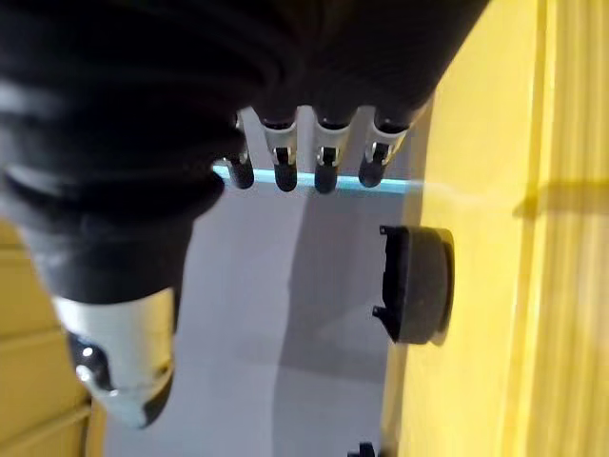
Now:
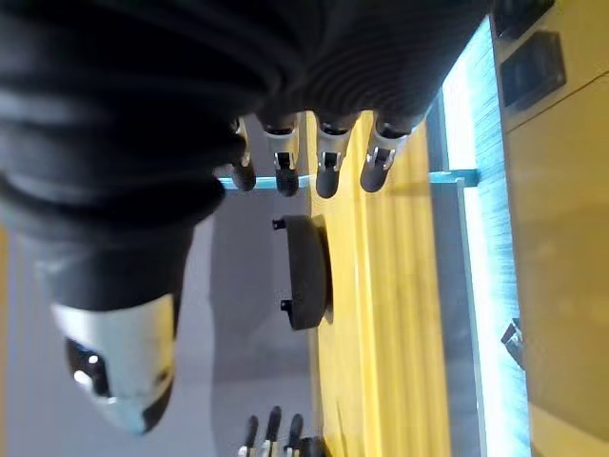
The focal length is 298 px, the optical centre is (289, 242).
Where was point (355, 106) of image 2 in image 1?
on the gripper
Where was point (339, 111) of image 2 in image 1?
on the gripper
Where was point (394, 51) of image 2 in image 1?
on the gripper
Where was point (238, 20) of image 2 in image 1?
on the gripper
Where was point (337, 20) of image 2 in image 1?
on the gripper
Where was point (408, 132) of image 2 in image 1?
on the gripper
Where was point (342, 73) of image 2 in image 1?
on the gripper
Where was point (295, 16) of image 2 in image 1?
on the gripper
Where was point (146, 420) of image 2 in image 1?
on the gripper
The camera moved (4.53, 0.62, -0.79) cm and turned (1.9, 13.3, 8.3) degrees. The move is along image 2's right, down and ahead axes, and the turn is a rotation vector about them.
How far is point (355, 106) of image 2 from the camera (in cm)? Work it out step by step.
In image 1: it moves with the camera, so can't triangulate
Depth by eye ≈ 9.5 cm
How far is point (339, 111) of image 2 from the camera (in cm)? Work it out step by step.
In image 1: it moves with the camera, so can't triangulate
Depth by eye ≈ 9.8 cm
